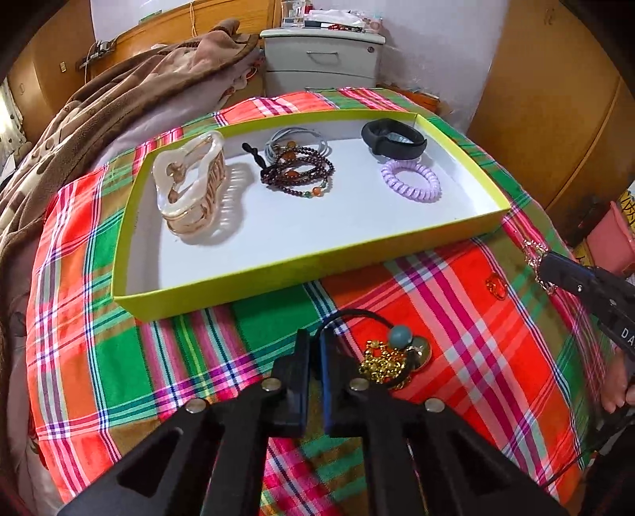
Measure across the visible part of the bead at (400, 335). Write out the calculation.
True size ≈ 1.4 cm
Edges: (390, 346), (409, 327)
Apparent size = √((409 − 390)² + (346 − 327)²) = 27 px
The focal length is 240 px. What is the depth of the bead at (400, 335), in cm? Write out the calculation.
Depth = focal length × true size ÷ apparent size = 240 × 1.4 ÷ 27 = 12.4 cm
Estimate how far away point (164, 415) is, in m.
0.098
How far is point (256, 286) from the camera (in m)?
0.123
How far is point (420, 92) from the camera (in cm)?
82.4
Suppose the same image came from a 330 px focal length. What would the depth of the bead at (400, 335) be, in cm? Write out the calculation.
Depth = focal length × true size ÷ apparent size = 330 × 1.4 ÷ 27 = 17.1 cm
